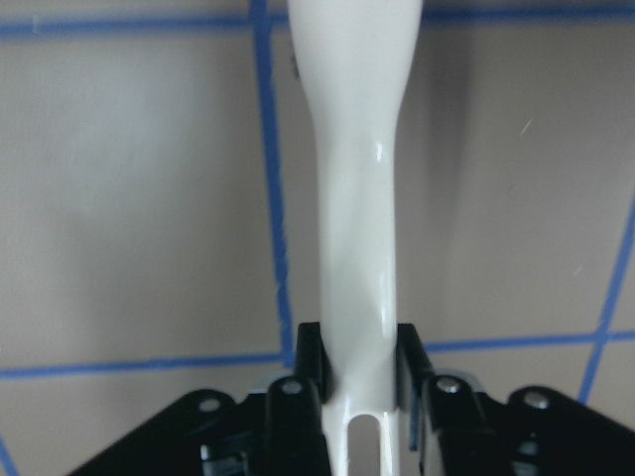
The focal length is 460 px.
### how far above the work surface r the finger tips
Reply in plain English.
The tool tip's height over the work surface is 6 in.

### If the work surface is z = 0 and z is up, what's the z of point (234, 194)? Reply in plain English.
Measured up from the work surface, point (234, 194) is at 0 in.

